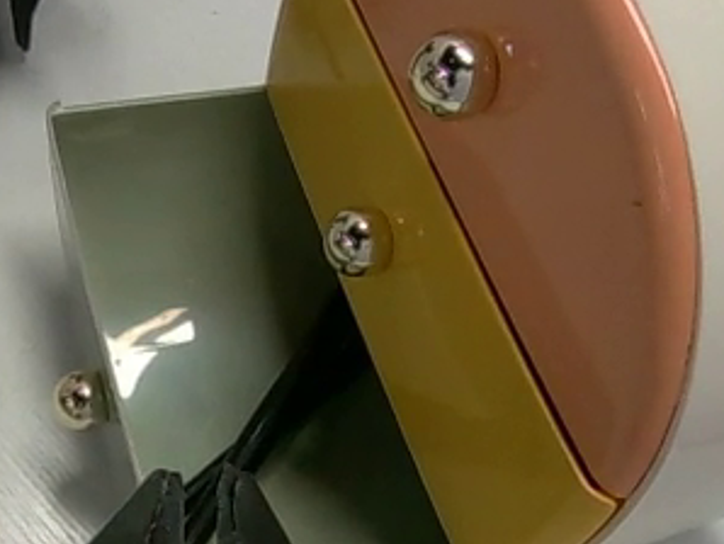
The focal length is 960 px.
Taking the surface at (591, 270) as the reference, how far behind it is the surface at (30, 499) in depth? About 135 millimeters
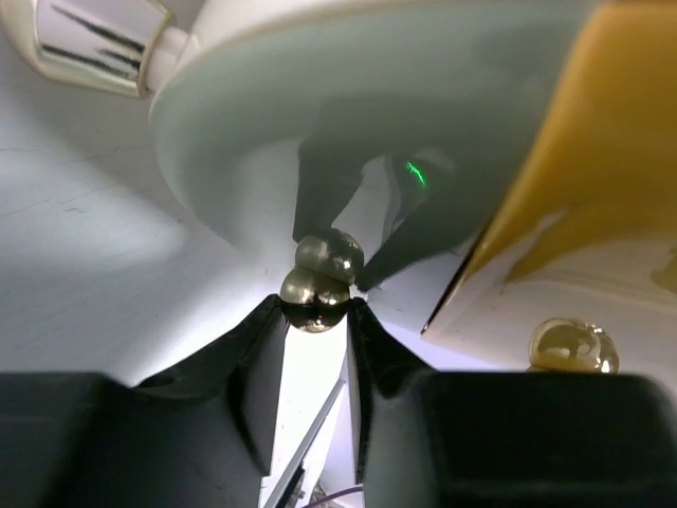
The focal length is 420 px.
Taking the surface at (18, 71) as the reference, how far behind it is the surface at (131, 284) in depth? About 53 millimeters
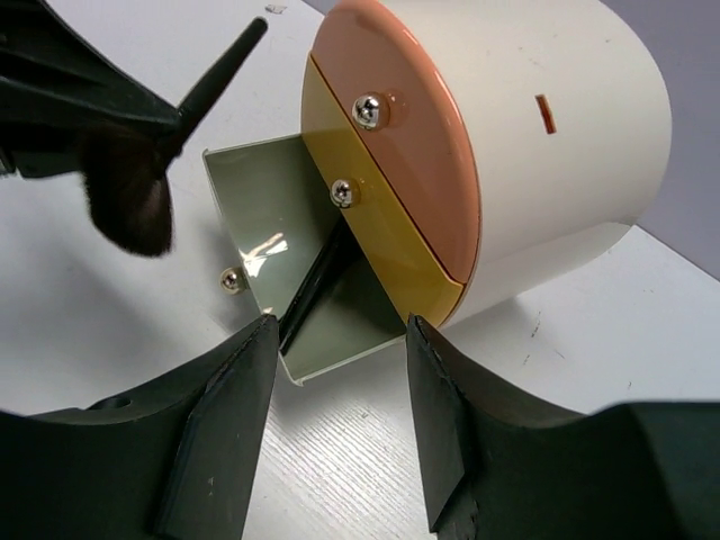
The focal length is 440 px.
Taking the surface at (164, 462) as the reference, how far behind it is the surface at (124, 262) in depth? About 347 millimeters
